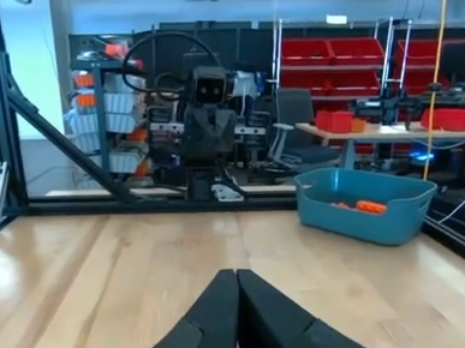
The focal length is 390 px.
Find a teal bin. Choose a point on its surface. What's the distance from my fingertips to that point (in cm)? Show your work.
Where the fingertips would meet: at (234, 284), depth ≈ 10.9 cm
Teal bin: at (329, 186), depth ≈ 73.4 cm
Forward = object depth − fingertip depth = 73.4 − 10.9 = 62.5 cm
Right of the fingertips ≈ 24.2 cm
Down from the fingertips ≈ -7.9 cm
Distance = √(forward² + right² + down²) = √(62.5² + 24.2² + (-7.9)²) = 67.5 cm
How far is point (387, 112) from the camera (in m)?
2.59
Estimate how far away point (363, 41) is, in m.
3.71
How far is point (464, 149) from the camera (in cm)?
362.5
